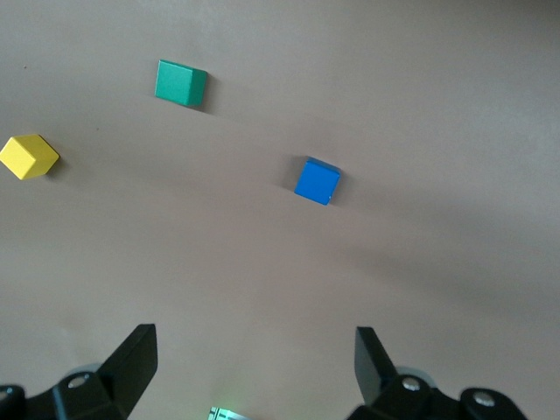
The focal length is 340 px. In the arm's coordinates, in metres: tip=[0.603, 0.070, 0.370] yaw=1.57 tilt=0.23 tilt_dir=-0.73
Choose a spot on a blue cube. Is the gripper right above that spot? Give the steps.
Blue cube: at (315, 183)
Where the gripper would land: (307, 188)
Gap right in the picture ≈ 0.010 m
Gap up in the picture ≈ 0.008 m
Picture right, in the arm's axes = (cos(yaw), sin(yaw)) = (cos(1.57), sin(1.57)) = (0.001, 1.000)
Picture up, in the arm's axes = (-sin(yaw), cos(yaw)) = (-1.000, 0.001)
Move = gap right × picture right + gap up × picture up = 0.010 × (0.001, 1.000) + 0.008 × (-1.000, 0.001) = (-0.008, 0.010) m
Target = tip + move = (0.603, 0.070) + (-0.008, 0.010) = (0.595, 0.080) m
Distance to move = √((-0.008)² + 0.010²) = 0.013 m
Lined up (within 0.02 m)? 0.013 < 0.02, so yes
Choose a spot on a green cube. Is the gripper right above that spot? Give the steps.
Green cube: at (181, 83)
Where the gripper would land: (307, 188)
Gap right in the picture ≈ -0.168 m
Gap up in the picture ≈ 0.142 m
Picture right, in the arm's axes = (cos(yaw), sin(yaw)) = (cos(1.57), sin(1.57)) = (0.001, 1.000)
Picture up, in the arm's axes = (-sin(yaw), cos(yaw)) = (-1.000, 0.001)
Move = gap right × picture right + gap up × picture up = -0.168 × (0.001, 1.000) + 0.142 × (-1.000, 0.001) = (-0.142, -0.168) m
Target = tip + move = (0.603, 0.070) + (-0.142, -0.168) = (0.461, -0.098) m
Distance to move = √((-0.142)² + (-0.168)²) = 0.220 m
Lined up (within 0.02 m)? 0.220 ≥ 0.02, so no
